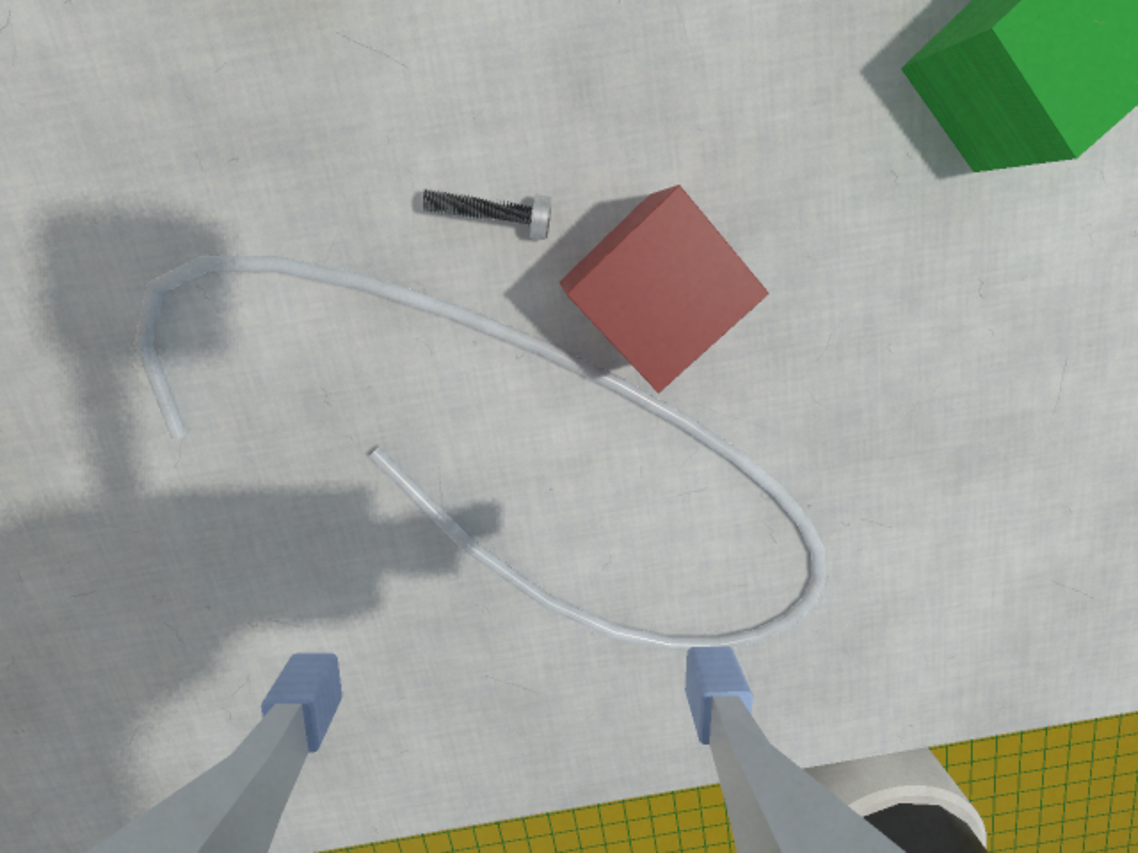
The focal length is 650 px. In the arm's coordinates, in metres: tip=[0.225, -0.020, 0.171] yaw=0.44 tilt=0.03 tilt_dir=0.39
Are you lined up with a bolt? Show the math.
Bolt: at (491, 210)
Where the gripper would land: (522, 467)
Gap right in the picture ~ -0.007 m
Gap up in the picture ~ 0.100 m
Picture right, in the arm's axes = (cos(yaw), sin(yaw)) = (cos(0.44), sin(0.44)) = (0.905, 0.426)
Picture up, in the arm's axes = (-sin(yaw), cos(yaw)) = (-0.426, 0.905)
Move = gap right * picture right + gap up * picture up = -0.007 * (0.905, 0.426) + 0.100 * (-0.426, 0.905) = (-0.049, 0.088) m
Goal = tip + move = (0.225, -0.020) + (-0.049, 0.088) = (0.176, 0.068) m
Distance to move = sqrt((-0.049)**2 + 0.088**2) = 0.101 m
Lined up (within 0.02 m)? 0.101 >= 0.02, so no
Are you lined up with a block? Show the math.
Block: at (664, 286)
Where the gripper would land: (522, 467)
Gap right in the picture ~ 0.047 m
Gap up in the picture ~ 0.076 m
Picture right, in the arm's axes = (cos(yaw), sin(yaw)) = (cos(0.44), sin(0.44)) = (0.905, 0.426)
Picture up, in the arm's axes = (-sin(yaw), cos(yaw)) = (-0.426, 0.905)
Move = gap right * picture right + gap up * picture up = 0.047 * (0.905, 0.426) + 0.076 * (-0.426, 0.905) = (0.010, 0.089) m
Goal = tip + move = (0.225, -0.020) + (0.010, 0.089) = (0.235, 0.069) m
Distance to move = sqrt(0.010**2 + 0.089**2) = 0.090 m
Lined up (within 0.02 m)? 0.090 >= 0.02, so no
